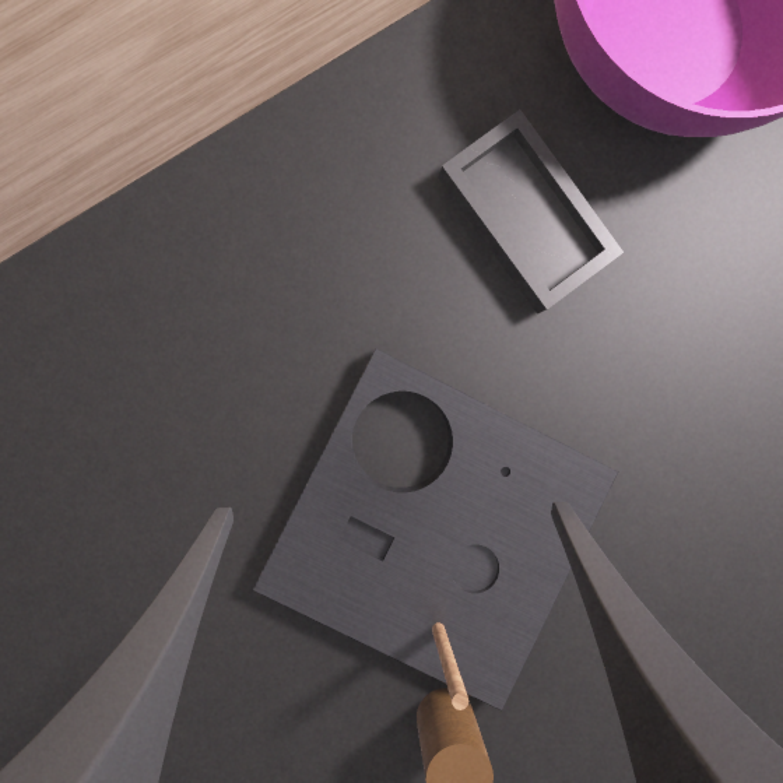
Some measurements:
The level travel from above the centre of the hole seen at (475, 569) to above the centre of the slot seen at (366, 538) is 5.6 centimetres.
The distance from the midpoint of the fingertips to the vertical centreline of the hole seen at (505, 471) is 6.3 centimetres.
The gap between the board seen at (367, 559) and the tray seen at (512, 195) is 5.6 centimetres.
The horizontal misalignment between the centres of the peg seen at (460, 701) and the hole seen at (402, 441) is 9.4 centimetres.
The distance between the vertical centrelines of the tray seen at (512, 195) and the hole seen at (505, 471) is 13.2 centimetres.
